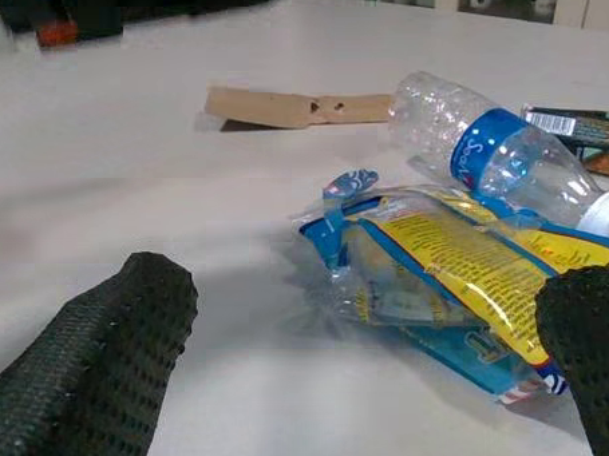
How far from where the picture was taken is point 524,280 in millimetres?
184

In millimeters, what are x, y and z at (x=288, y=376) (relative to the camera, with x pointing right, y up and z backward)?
(-6, -57, -205)

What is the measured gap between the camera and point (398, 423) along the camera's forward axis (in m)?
0.182

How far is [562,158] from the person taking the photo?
0.875 feet

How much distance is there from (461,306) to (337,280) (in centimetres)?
6.0

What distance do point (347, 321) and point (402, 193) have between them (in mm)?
64

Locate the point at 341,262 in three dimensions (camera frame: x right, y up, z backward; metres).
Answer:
(0.017, -0.015, -0.235)

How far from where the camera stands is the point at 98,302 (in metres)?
0.077

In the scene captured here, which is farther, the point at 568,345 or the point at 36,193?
the point at 36,193

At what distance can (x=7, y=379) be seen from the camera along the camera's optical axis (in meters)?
0.064

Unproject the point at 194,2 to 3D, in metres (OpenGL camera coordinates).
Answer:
(-0.029, 0.061, -0.149)

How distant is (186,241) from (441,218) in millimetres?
138

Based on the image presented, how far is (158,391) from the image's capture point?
86 mm

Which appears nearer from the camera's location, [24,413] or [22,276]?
[24,413]

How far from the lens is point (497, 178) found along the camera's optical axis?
0.899 feet

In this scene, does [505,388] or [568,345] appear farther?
[505,388]

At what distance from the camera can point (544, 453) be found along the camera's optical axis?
0.167 meters

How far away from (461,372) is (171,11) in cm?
15.4

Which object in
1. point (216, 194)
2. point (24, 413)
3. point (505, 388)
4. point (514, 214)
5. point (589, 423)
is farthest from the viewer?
point (216, 194)

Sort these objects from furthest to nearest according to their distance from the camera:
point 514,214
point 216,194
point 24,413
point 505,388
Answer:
point 216,194, point 514,214, point 505,388, point 24,413

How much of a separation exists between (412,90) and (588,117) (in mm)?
110

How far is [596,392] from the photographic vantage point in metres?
0.079
